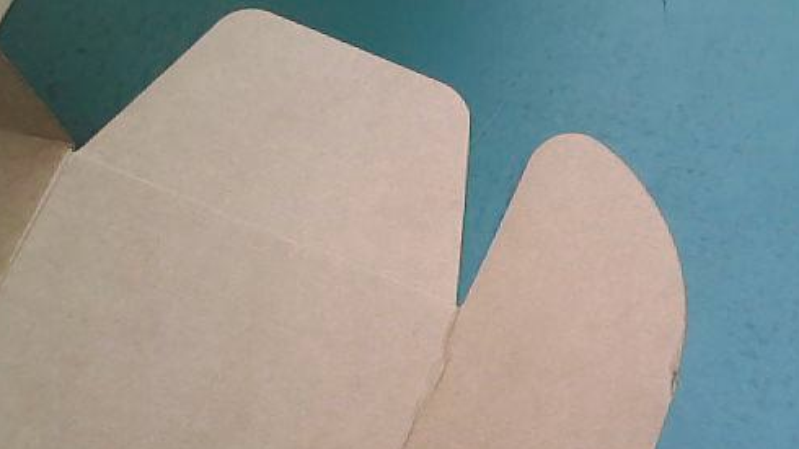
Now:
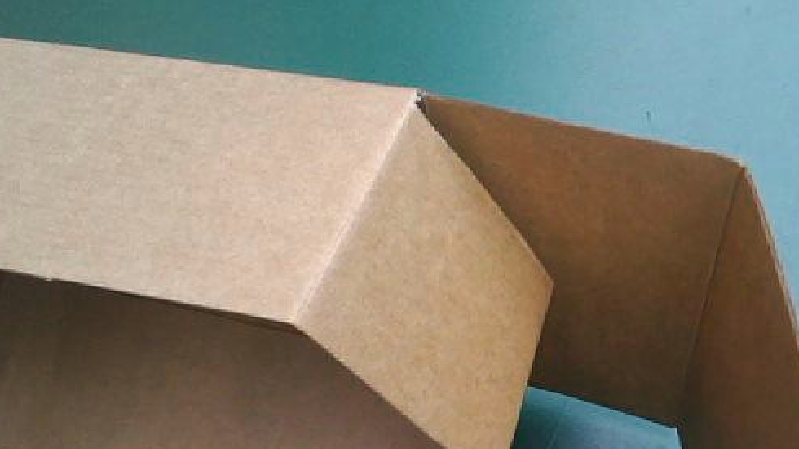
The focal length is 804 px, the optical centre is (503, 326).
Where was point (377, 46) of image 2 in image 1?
out of view
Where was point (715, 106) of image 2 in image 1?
[742, 2]
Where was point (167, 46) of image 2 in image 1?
out of view
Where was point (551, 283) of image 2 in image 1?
moved
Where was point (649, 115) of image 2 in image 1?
[665, 1]
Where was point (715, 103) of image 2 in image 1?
out of view
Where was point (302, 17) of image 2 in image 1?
out of view
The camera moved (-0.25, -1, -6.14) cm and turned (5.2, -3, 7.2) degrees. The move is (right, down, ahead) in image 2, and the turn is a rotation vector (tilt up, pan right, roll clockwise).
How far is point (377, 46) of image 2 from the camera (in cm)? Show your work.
Same point in image 1: out of view, so can't triangulate
Depth by eye ≈ 50.1 cm
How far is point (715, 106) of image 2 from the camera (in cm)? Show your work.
Same point in image 1: (742, 2)
Lens distortion: small
With the camera's turn undone = (742, 2) rotated by (-5.2, 3, -7.2) degrees = (742, 51)
Shift in y = 51 − 106 = -55 px
Pixels from centre = 51 − 326 = -275 px
Depth = (focal length × move down − pixels from centre × move ahead) / shift = (804 × (-1) − (-275) × (-6.14)) / (-55) = (-804 − 1688.5) / (-55) = -2492.5 / (-55) = 45.3 cm
